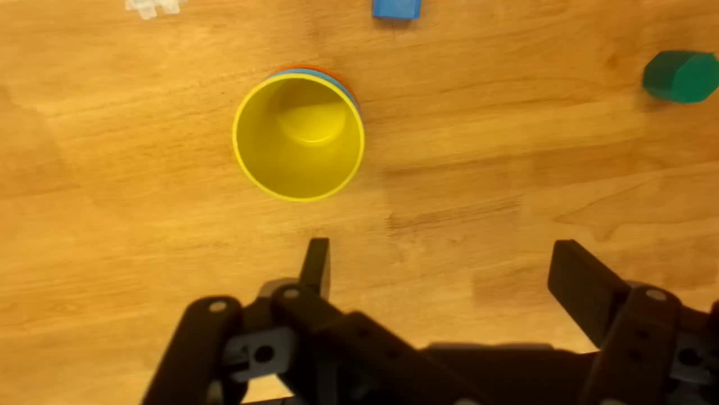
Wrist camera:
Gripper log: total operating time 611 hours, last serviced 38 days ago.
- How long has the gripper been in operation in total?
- 611 hours
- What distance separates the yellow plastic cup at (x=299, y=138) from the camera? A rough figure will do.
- Around 356 millimeters.
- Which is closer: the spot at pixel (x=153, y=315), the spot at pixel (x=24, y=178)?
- The spot at pixel (x=24, y=178).
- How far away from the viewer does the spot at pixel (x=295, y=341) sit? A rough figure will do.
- Around 111 millimeters.
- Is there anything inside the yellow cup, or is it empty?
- The yellow cup looks empty.
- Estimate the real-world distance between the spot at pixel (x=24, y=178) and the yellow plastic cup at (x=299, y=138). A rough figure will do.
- Around 262 millimeters.
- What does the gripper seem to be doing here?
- It seems to be positioned to handle the items on the table, though it isn't holding anything yet.
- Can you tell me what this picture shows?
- A black two-fingered gripper is over a wooden surface with a yellow cup nested in other cups, a blue block, a green hexagonal piece and some white tape-like pieces.
